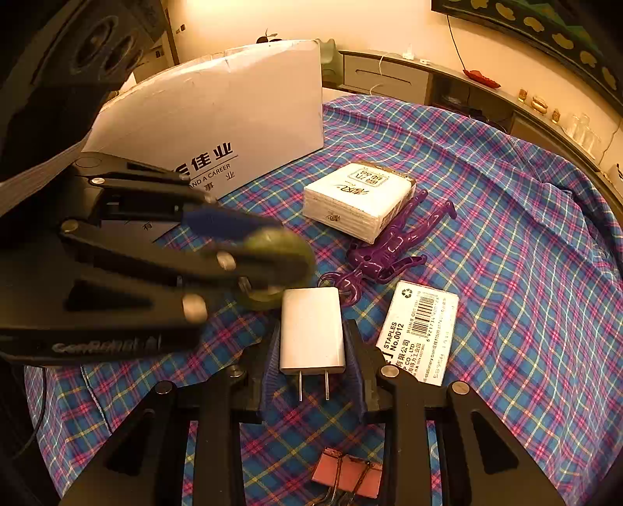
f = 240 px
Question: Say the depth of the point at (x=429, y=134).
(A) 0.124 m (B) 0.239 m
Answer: B

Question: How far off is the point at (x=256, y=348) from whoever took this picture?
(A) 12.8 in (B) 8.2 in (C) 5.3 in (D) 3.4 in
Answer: D

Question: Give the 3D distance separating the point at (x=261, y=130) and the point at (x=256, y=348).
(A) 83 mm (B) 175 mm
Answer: B

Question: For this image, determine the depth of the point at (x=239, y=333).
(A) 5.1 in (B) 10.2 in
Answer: A

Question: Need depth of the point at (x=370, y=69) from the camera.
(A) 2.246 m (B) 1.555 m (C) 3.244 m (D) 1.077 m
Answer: D

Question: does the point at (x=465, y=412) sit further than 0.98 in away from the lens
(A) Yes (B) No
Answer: A

